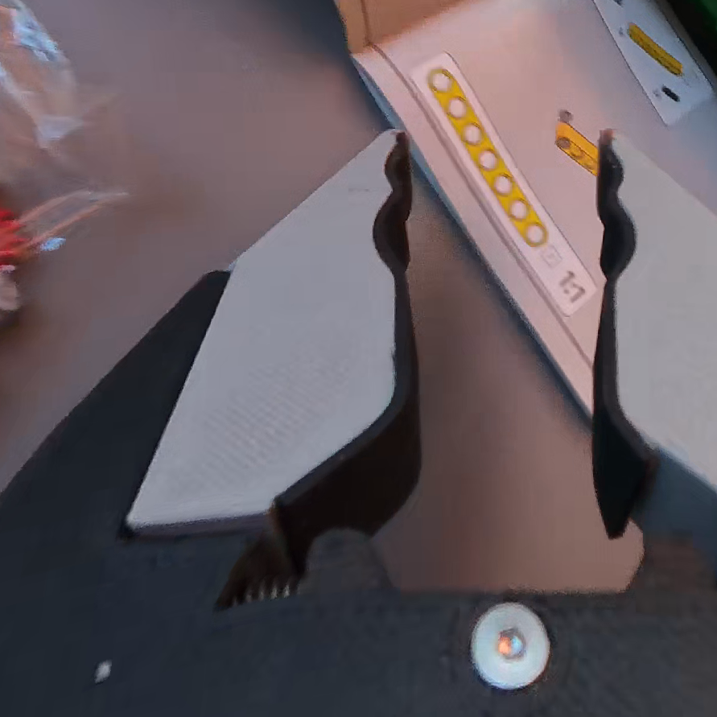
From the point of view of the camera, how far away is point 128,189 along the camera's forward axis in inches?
6.29

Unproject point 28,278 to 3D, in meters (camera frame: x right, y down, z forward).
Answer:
(-0.068, -0.021, 0.159)

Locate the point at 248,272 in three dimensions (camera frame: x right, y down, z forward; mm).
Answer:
(-15, -14, 98)

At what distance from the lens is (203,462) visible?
0.077m

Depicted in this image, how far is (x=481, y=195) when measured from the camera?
168mm

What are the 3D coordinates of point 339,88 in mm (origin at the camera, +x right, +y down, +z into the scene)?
(-5, -72, 164)

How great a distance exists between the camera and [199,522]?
0.073m

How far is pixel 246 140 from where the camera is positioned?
0.162 metres

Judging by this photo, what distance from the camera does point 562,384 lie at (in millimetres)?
177

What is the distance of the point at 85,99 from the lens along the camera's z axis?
15.7 cm

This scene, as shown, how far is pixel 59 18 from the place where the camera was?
155 millimetres

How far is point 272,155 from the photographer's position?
6.43 inches
